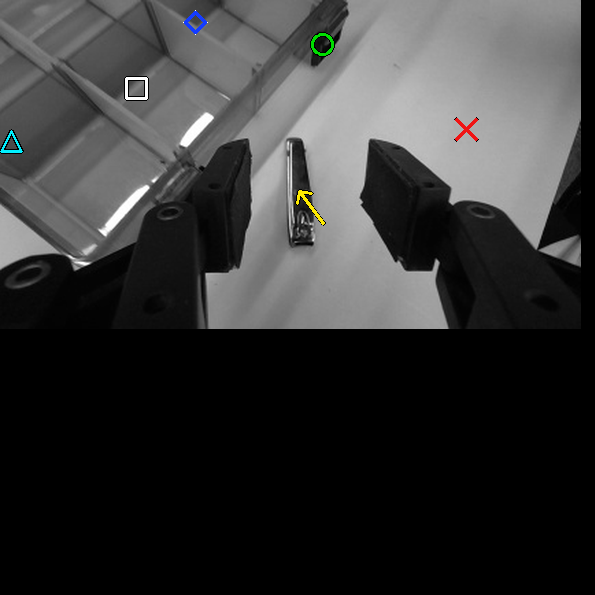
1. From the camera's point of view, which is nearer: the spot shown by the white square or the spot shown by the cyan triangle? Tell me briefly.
It looks like the spot shown by the cyan triangle is nearer.
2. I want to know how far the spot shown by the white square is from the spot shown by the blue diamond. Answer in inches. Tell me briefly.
Estimated: 2.1 inches.
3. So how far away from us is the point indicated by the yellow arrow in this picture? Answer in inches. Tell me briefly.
Around 5.8 inches.
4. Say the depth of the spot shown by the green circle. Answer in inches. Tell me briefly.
Around 6.4 inches.
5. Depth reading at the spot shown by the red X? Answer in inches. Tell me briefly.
Approximately 7.2 inches.
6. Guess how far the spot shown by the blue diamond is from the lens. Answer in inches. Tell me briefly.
The depth is 6.9 inches.
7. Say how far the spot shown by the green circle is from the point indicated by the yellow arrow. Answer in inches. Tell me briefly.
Best guess: 3.2 inches.
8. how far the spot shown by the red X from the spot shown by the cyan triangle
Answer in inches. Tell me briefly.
Looks like 9.1 inches.
